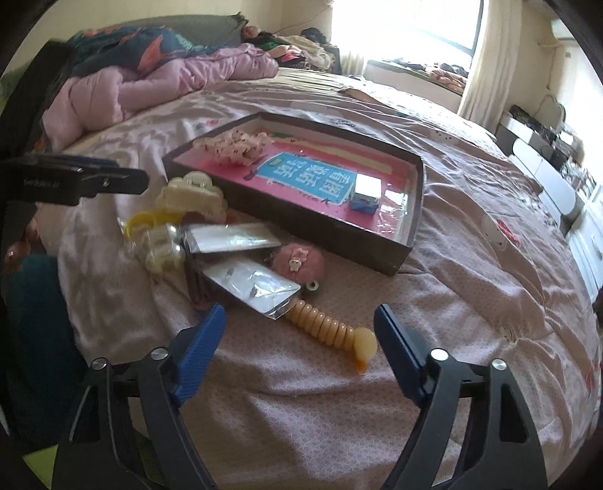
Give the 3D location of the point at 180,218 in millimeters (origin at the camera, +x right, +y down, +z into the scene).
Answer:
(-116, -28, 205)

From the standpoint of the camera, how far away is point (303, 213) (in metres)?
0.20

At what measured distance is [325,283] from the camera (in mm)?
185

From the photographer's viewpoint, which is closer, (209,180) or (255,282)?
(255,282)

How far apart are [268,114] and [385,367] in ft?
1.40

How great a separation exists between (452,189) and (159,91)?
3.071 feet

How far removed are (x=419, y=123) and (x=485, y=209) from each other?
378 millimetres

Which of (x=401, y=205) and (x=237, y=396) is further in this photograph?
(x=401, y=205)

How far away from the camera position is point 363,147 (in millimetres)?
345

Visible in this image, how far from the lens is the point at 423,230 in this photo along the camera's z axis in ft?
0.81

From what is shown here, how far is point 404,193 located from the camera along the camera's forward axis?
29.3 cm

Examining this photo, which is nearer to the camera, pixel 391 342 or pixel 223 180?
pixel 391 342

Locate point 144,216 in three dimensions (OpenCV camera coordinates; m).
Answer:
(-0.158, -0.032, 0.197)

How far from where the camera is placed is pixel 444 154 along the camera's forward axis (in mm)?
415

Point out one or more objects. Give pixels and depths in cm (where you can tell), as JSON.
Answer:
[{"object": "spiral hair tie", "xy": [332, 332]}, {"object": "bedspread", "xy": [471, 287], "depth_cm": 17.8}]

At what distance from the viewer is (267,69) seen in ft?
3.21

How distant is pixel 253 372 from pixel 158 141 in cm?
44.6

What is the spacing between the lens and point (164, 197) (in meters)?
0.19
